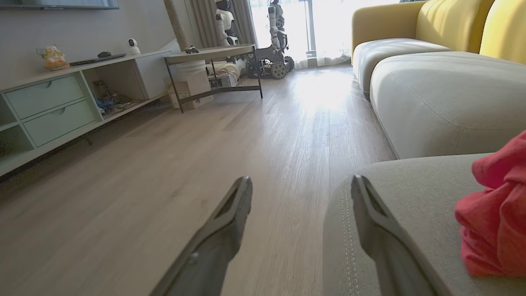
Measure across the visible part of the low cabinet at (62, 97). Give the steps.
Real span ≈ 37.8 cm
Edges: (50, 72), (81, 135)
Span in pixels = √((81 − 50)² + (135 − 72)²) = 70 px
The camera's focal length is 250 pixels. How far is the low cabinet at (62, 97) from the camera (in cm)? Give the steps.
Depth = focal length × real span ÷ span in pixels = 250 × 37.8 ÷ 70 = 135.0 cm
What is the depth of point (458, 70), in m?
0.863
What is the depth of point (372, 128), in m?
1.420
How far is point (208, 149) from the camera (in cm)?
141.5
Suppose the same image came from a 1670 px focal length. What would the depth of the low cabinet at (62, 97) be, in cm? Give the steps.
Depth = focal length × real span ÷ span in pixels = 1670 × 37.8 ÷ 70 = 901.8 cm
